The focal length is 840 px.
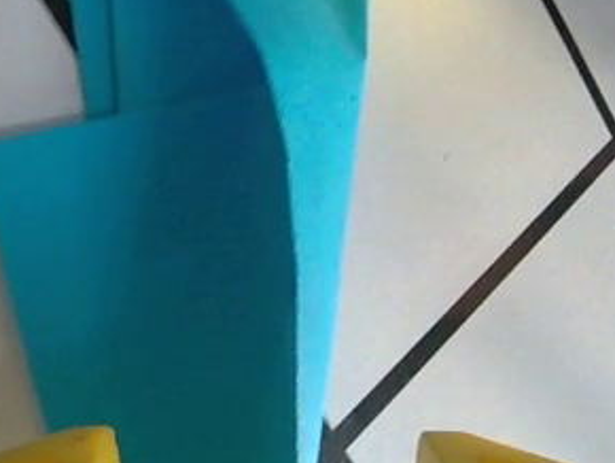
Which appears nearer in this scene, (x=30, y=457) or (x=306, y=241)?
(x=30, y=457)

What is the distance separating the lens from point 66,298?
4.49 inches

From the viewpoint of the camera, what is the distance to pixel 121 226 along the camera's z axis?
11.9cm

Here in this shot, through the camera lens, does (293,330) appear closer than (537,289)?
Yes

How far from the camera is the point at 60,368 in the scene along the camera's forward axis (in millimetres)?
113

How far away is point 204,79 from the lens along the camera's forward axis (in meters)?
0.13

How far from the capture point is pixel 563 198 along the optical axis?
0.580 ft

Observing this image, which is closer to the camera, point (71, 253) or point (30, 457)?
point (30, 457)

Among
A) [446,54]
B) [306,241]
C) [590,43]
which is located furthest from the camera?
[590,43]

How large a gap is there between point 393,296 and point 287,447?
0.108ft

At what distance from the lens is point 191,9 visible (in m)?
0.13

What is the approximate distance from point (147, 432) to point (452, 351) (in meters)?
0.06

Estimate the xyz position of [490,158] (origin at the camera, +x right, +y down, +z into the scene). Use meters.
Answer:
(0.036, -0.014, 0.165)

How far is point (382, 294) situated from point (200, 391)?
38 mm

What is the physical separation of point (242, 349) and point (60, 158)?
0.04m

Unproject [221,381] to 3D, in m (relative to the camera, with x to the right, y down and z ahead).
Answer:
(-0.013, 0.022, 0.126)

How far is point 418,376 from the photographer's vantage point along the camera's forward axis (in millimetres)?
149

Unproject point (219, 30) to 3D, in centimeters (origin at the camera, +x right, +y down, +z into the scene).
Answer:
(-1.4, -3.2, 13.0)

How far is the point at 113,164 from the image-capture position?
0.391 feet

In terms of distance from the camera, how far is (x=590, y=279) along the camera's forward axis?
17.9 centimetres

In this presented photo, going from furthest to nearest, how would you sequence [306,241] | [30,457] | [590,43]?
[590,43], [306,241], [30,457]

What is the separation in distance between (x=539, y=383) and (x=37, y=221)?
0.10 metres
